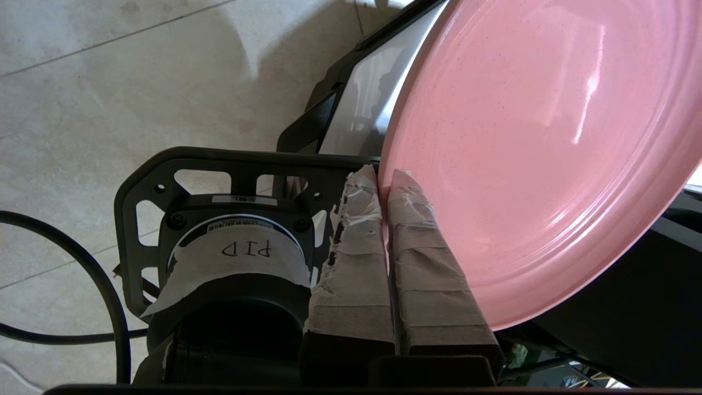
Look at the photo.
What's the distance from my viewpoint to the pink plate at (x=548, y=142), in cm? 18.7 centimeters
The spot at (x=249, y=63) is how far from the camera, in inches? 24.4 inches
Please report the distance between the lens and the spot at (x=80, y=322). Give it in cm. 77.6 centimeters
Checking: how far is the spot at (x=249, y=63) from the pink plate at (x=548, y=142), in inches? 22.0 inches
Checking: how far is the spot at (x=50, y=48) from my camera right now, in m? 0.548 meters
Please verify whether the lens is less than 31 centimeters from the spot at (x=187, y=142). No
